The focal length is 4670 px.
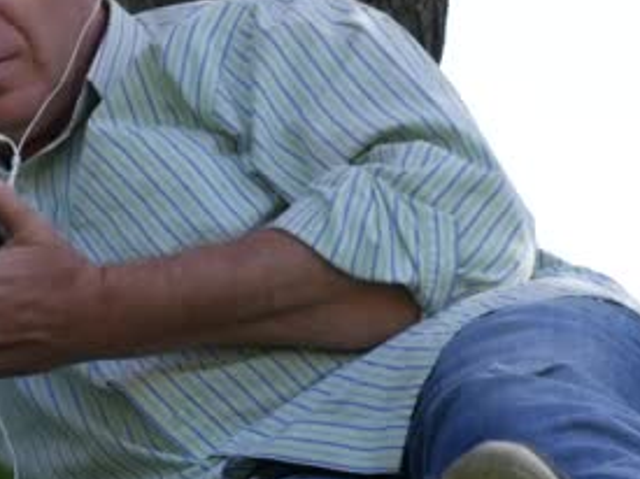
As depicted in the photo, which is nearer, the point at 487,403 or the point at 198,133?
the point at 487,403

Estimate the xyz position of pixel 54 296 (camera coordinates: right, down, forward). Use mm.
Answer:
(-346, 74, 6093)

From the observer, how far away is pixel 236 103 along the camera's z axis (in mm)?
6715

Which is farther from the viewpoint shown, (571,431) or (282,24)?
(282,24)

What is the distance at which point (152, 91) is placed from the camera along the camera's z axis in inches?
268

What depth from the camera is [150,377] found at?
649 cm

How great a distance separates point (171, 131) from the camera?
676 centimetres

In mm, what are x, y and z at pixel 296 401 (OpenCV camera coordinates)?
(-31, 218, 6303)

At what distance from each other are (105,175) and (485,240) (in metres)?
0.63

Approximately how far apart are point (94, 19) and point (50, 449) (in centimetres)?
65

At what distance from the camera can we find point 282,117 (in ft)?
21.6

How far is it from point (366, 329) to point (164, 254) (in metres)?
0.36

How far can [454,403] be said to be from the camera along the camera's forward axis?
18.9ft

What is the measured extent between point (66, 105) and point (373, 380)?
0.93 meters

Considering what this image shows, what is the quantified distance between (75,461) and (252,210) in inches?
19.7

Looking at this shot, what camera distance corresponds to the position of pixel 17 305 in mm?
6096

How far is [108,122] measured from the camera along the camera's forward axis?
22.2 ft

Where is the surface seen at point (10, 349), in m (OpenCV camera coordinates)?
(-0.41, 0.15, 6.16)

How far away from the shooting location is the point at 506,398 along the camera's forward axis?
558cm

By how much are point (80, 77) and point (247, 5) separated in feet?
0.93

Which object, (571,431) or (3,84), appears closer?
(571,431)
